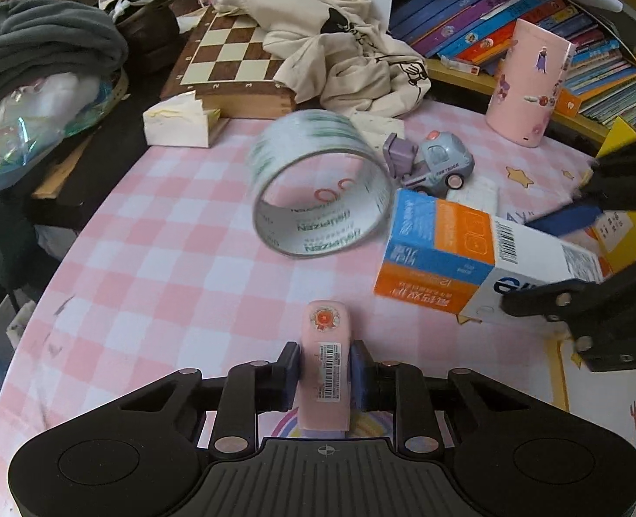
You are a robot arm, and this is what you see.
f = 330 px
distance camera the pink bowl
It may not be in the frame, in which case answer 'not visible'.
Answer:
not visible
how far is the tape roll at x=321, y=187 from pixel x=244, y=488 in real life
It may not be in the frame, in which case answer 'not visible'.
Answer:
23.6 centimeters
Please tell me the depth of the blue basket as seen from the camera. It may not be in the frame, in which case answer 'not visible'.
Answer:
not visible
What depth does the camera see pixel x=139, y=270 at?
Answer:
20.1 centimeters
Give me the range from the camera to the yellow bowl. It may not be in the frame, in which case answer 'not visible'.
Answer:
not visible
